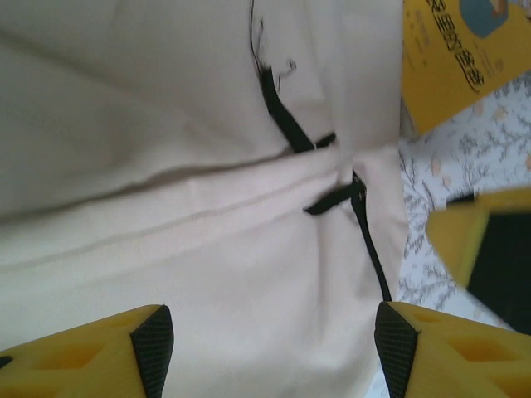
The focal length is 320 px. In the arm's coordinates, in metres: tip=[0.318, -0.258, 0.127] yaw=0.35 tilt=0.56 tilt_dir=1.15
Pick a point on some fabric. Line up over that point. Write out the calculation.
Fabric: at (153, 186)
Going straight down, the gripper lands at: (208, 254)
Offset right in the image ≈ -0.027 m
Offset up in the image ≈ 0.037 m
Image right, in the arm's axes = (cos(yaw), sin(yaw)) = (cos(0.35), sin(0.35)) = (0.939, 0.343)
Image up, in the arm's axes = (-sin(yaw), cos(yaw)) = (-0.343, 0.939)
Move = offset right × image right + offset up × image up = -0.027 × (0.939, 0.343) + 0.037 × (-0.343, 0.939) = (-0.038, 0.025) m
Target = tip + move = (0.318, -0.258) + (-0.038, 0.025) = (0.280, -0.233) m
Distance to move = √((-0.038)² + 0.025²) = 0.045 m
Lined up already (within 0.02 m)? 0.045 ≥ 0.02, so no
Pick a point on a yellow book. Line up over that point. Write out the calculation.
Yellow book: at (467, 47)
Going straight down, the gripper lands at: (208, 254)
Offset right in the image ≈ 0.203 m
Offset up in the image ≈ 0.138 m
Image right, in the arm's axes = (cos(yaw), sin(yaw)) = (cos(0.35), sin(0.35)) = (0.939, 0.343)
Image up, in the arm's axes = (-sin(yaw), cos(yaw)) = (-0.343, 0.939)
Move = offset right × image right + offset up × image up = 0.203 × (0.939, 0.343) + 0.138 × (-0.343, 0.939) = (0.143, 0.199) m
Target = tip + move = (0.318, -0.258) + (0.143, 0.199) = (0.461, -0.059) m
Distance to move = √(0.143² + 0.199²) = 0.245 m
Lined up already (within 0.02 m)? 0.245 ≥ 0.02, so no
